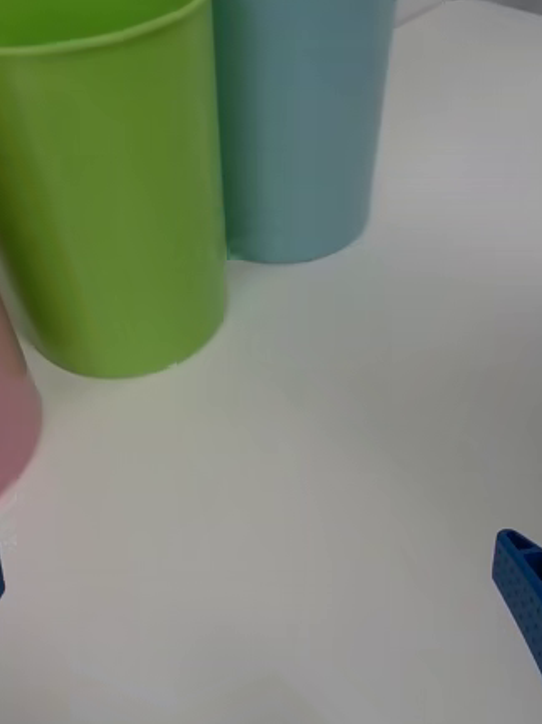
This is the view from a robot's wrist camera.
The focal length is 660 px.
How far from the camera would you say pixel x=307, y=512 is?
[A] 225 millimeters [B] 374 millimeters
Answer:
B
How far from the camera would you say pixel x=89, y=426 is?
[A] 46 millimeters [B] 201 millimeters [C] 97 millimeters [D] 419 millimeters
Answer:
D
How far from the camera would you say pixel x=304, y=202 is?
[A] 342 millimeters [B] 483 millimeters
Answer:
B
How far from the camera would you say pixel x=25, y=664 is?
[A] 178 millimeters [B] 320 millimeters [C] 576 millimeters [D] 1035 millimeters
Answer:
B
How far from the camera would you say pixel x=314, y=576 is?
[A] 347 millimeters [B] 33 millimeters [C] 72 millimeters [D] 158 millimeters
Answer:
A
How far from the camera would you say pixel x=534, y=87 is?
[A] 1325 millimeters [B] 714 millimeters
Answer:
B
